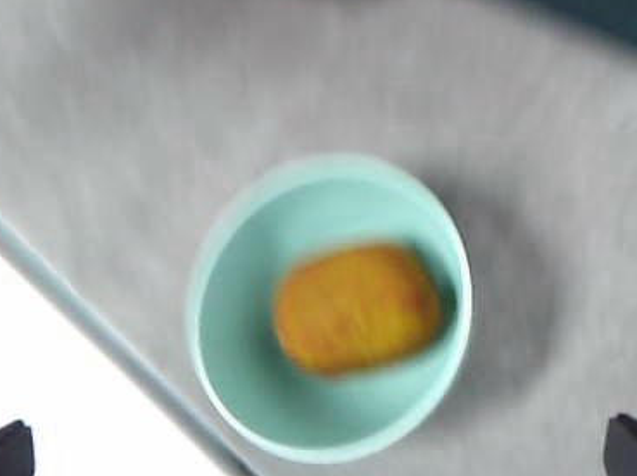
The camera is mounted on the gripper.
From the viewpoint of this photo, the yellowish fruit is 12.0 inches away.
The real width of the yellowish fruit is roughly 2.7 inches.
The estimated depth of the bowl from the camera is 12.9 inches.
